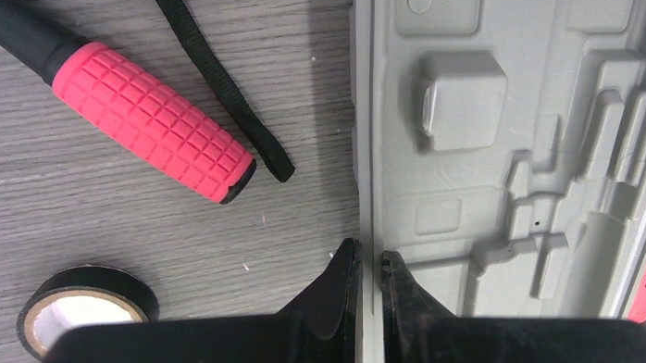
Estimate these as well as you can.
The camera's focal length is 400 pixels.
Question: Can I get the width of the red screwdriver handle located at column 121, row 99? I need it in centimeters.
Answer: 2.1 centimeters

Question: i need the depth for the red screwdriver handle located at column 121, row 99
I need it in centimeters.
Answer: 10.7 centimeters

